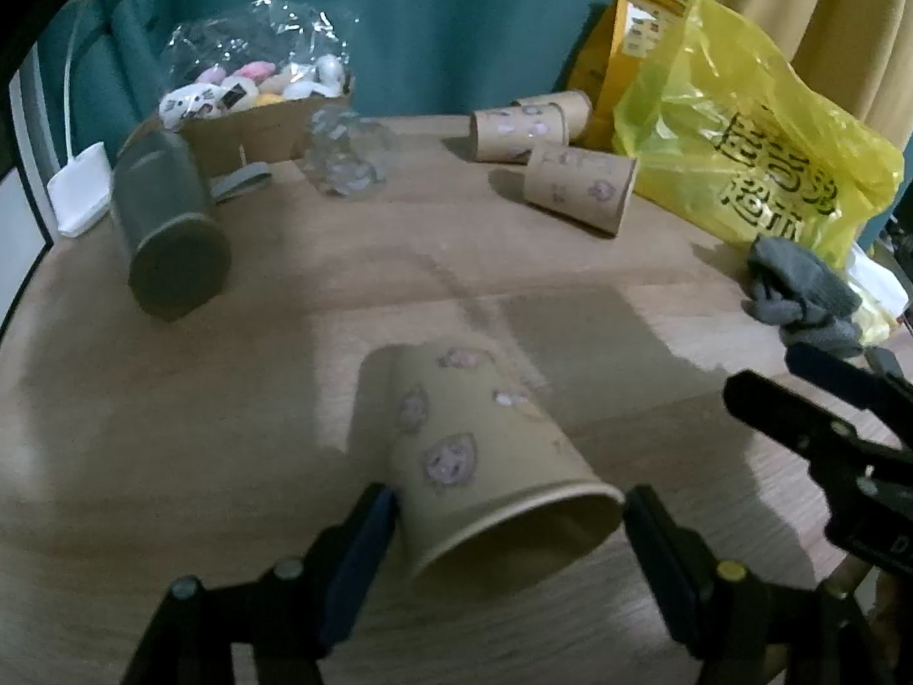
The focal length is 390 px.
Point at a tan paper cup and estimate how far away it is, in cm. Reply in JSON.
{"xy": [499, 499], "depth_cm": 9.4}
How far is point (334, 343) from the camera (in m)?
0.197
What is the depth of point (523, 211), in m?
0.301
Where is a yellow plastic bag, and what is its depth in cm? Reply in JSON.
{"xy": [737, 147], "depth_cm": 30.1}
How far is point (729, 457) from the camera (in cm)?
20.7
